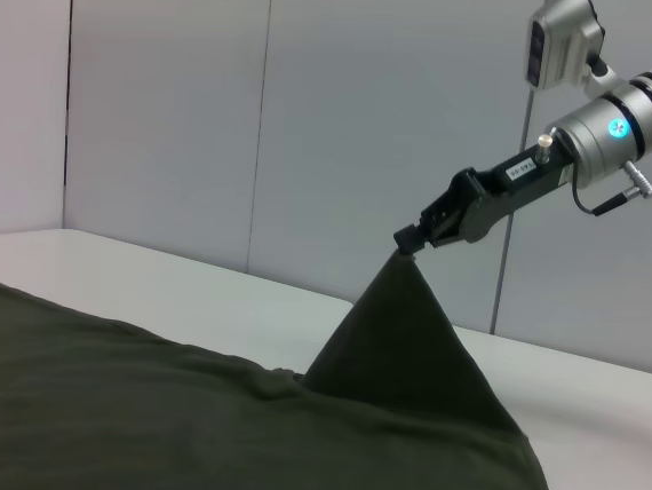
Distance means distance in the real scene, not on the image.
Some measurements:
1. From the spot at pixel x=446, y=279, how far is the spot at pixel x=255, y=291?
25 cm
2. From the spot at pixel x=4, y=377, how far is the spot at pixel x=79, y=216?
62 cm
3. From the spot at pixel x=259, y=22, how far is the spot at pixel x=349, y=96?
17 cm
4. How far away does the spot at pixel x=567, y=270 sit from the point where this was shot?
81 cm
5. What depth would a depth sensor at the camera report for the spot at pixel x=255, y=291?
93 cm
6. Need to know the nearer one: the spot at pixel x=259, y=22 or the spot at pixel x=4, y=377.
the spot at pixel x=4, y=377
7. what is distance of the spot at pixel x=79, y=216 to the camera
115 cm
8. Give the depth of the spot at pixel x=349, y=96 relative to the camera.
91 cm
